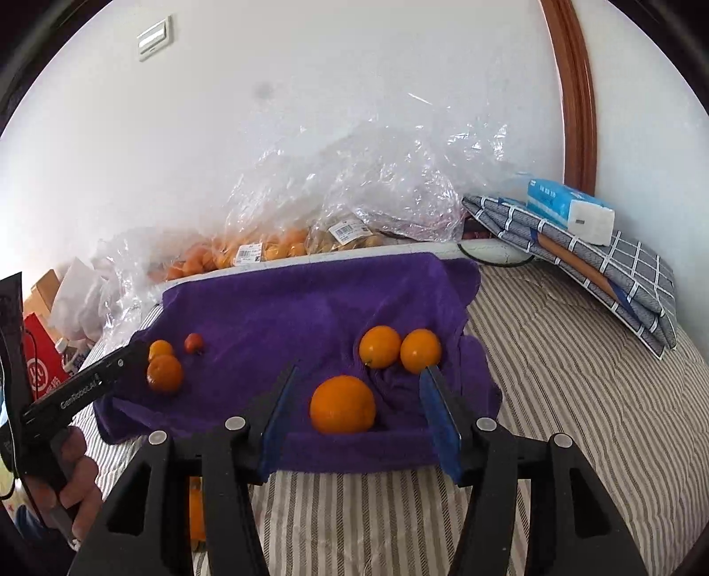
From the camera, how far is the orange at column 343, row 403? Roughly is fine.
Approximately 16 centimetres
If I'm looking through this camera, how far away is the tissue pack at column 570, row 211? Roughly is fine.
Approximately 26 centimetres
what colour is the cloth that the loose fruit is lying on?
purple
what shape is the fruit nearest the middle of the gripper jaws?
round
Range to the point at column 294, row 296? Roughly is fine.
Approximately 31 centimetres
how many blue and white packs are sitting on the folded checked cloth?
just one
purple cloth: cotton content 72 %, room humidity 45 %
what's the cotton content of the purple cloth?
72 %
